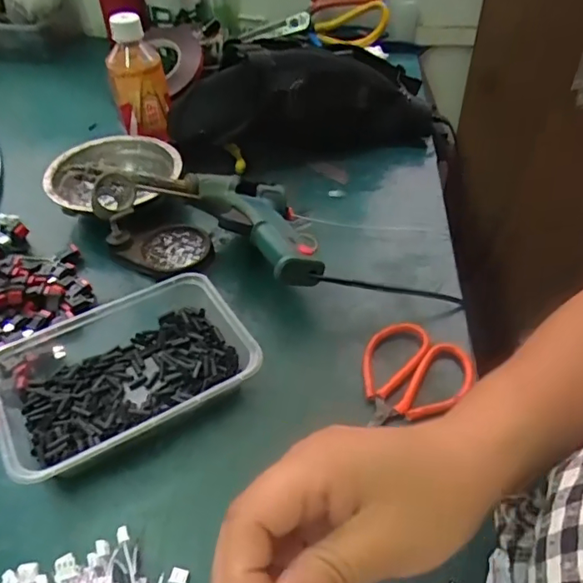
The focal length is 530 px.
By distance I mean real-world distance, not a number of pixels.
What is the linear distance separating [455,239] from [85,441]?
80.0 centimetres

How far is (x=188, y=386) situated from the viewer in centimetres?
37.3

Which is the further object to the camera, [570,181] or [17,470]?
[570,181]

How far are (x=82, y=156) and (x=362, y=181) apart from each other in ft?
0.947

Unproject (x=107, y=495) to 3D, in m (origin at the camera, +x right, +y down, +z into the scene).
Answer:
(-0.114, 0.127, 0.331)

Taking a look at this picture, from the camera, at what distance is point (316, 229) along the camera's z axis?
49.6cm

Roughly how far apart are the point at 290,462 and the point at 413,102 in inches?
18.73

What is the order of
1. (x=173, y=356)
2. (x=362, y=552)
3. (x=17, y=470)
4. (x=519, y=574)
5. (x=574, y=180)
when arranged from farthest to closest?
(x=574, y=180), (x=173, y=356), (x=17, y=470), (x=519, y=574), (x=362, y=552)

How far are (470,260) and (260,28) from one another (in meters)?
0.565

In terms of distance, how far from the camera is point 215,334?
392 mm

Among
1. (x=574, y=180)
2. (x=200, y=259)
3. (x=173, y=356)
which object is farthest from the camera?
(x=574, y=180)

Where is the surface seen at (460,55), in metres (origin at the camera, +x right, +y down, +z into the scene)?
(0.229, -0.319, 0.718)

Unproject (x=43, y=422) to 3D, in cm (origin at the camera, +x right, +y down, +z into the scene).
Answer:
(-16.0, 8.5, 34.4)

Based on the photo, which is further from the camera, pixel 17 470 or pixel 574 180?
pixel 574 180

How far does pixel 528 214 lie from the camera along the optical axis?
0.927 metres

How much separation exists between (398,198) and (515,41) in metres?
0.281

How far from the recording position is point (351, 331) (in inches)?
17.02

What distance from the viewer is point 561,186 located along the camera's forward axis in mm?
855

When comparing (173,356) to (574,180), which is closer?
(173,356)

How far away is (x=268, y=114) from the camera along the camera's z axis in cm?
56.5

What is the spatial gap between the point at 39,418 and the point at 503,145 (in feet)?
2.496

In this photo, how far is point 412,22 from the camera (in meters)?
0.635

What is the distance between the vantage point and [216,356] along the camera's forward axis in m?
0.381
